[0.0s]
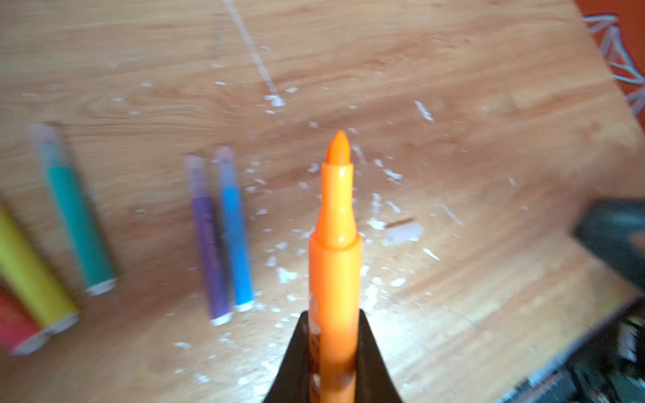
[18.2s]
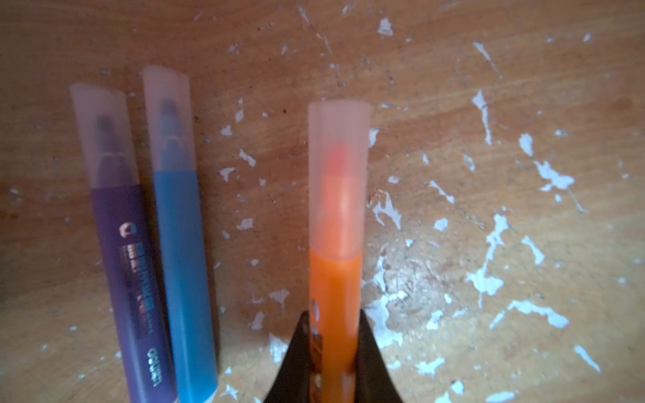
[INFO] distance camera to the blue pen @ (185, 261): 93 mm
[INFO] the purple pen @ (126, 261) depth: 91 mm
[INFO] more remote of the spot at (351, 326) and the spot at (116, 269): The spot at (116, 269)
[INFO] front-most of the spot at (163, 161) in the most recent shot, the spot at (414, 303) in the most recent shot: The spot at (163, 161) in the most recent shot
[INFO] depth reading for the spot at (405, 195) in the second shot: 104 mm
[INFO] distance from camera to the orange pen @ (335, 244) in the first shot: 58 mm
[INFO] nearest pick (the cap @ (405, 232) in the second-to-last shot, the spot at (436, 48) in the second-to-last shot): The cap @ (405, 232) in the second-to-last shot
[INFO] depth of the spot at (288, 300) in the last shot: 107 mm
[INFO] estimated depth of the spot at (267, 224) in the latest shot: 103 mm
